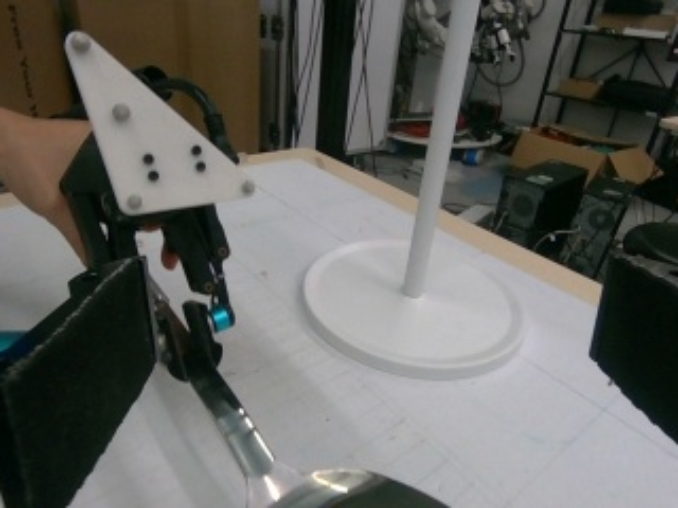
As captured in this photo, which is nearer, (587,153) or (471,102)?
(587,153)

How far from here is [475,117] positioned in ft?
11.550

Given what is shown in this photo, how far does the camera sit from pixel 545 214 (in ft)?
5.939

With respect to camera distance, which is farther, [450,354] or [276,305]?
[276,305]

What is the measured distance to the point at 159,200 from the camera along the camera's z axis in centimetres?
19.2

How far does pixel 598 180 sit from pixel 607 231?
9.38 inches

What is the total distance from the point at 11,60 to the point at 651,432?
1644 mm

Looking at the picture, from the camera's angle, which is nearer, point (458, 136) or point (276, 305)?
point (276, 305)

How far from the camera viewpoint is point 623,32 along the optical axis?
113.42 inches

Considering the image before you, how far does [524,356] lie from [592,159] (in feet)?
8.218

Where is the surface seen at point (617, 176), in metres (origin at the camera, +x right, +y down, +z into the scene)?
(1.479, -0.411, 2.482)

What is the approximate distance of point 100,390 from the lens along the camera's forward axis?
69 millimetres

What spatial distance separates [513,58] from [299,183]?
3.263 metres

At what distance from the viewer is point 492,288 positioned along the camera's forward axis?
45.5 cm

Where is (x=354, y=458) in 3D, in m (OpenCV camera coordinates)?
(0.010, 0.128, 0.287)

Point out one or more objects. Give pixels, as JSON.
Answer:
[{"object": "ladle", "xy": [240, 430]}]

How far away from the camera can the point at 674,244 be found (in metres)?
1.083

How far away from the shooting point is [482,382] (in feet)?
1.171
